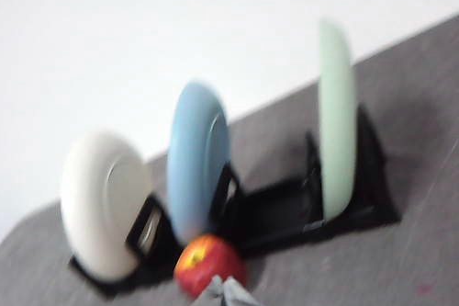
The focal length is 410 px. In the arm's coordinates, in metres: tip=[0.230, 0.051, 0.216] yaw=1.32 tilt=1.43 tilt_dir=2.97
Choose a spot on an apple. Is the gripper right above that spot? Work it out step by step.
Apple: at (207, 264)
Going straight down, the gripper lands: below the picture
Error right in the picture ≈ -0.090 m
Error up in the picture ≈ 0.223 m
Picture right, in the arm's axes = (cos(yaw), sin(yaw)) = (cos(1.32), sin(1.32)) = (0.248, 0.969)
Picture up, in the arm's axes = (-sin(yaw), cos(yaw)) = (-0.969, 0.248)
Move = error right × picture right + error up × picture up = -0.090 × (0.248, 0.969) + 0.223 × (-0.969, 0.248) = (-0.238, -0.032) m
Target = tip + move = (0.230, 0.051) + (-0.238, -0.032) = (-0.008, 0.019) m
Length of the move = √((-0.238)² + (-0.032)²) = 0.240 m
Lined up (within 0.02 m)? 0.240 ≥ 0.02, so no
